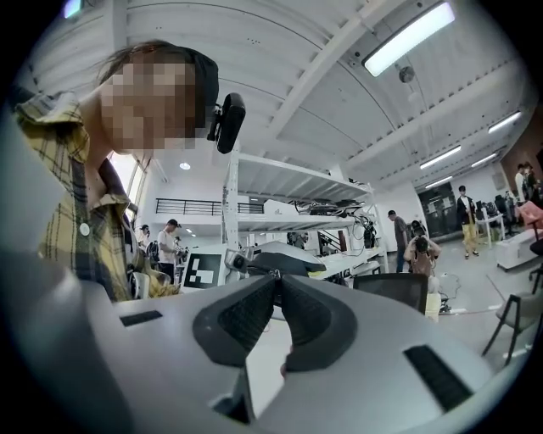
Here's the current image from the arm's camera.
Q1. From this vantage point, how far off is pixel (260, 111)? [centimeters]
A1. Approximately 149.6 cm

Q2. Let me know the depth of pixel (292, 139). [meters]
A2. Approximately 2.036 m

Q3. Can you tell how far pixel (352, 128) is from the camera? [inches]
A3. Approximately 70.0 in

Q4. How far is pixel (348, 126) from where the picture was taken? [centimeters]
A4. Approximately 174.9 cm

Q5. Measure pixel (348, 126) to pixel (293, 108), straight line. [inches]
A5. Approximately 43.8 in

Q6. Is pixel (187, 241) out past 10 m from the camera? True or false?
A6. False

